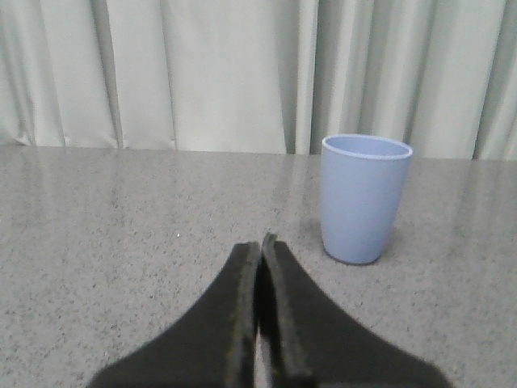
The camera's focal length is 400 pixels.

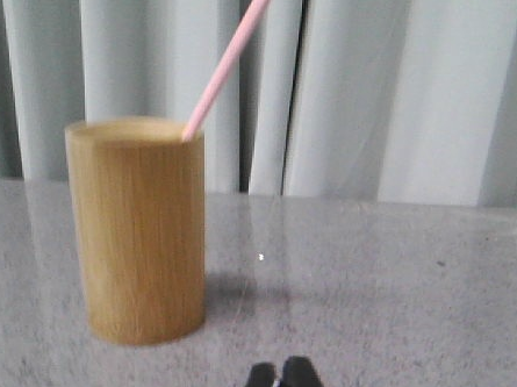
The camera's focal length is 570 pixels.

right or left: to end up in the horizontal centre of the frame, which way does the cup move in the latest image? right
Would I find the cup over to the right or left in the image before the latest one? right
